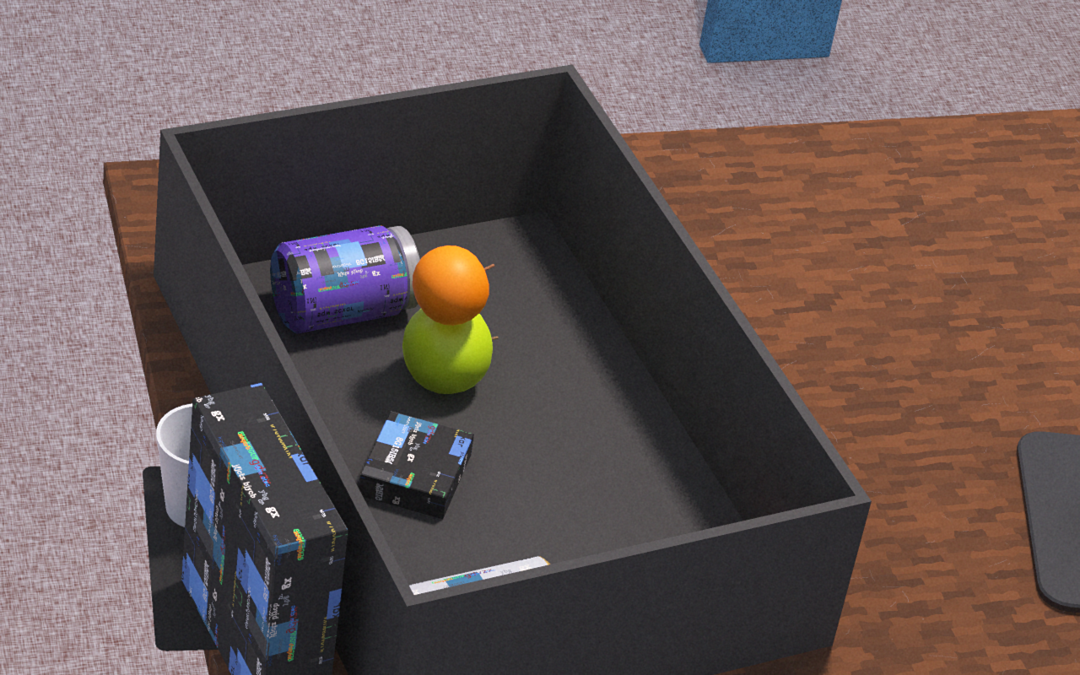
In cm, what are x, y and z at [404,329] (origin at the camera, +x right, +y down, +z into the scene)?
(-12.4, -0.7, 275.8)

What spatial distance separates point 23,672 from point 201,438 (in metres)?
1.340

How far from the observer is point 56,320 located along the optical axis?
4.088 meters

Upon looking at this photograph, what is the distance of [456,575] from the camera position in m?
2.469

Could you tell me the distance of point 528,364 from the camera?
8.996ft

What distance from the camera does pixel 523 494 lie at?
261.5 centimetres

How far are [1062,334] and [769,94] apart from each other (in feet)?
6.063

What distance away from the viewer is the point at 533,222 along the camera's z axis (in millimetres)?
2897

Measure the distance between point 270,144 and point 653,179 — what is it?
17.29 inches

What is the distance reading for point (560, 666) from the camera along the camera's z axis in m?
2.396

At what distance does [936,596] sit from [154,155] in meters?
2.063

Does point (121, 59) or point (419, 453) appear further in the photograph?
point (121, 59)

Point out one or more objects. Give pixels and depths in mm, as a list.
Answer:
- box (260, 539): 2280 mm

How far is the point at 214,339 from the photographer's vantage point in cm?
262.5

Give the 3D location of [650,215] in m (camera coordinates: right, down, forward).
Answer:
(0.099, -0.108, 2.688)

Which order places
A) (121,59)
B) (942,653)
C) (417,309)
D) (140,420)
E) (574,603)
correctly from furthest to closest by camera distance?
(121,59), (140,420), (417,309), (942,653), (574,603)

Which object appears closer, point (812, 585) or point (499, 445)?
point (812, 585)

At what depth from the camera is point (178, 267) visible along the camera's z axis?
2691 millimetres
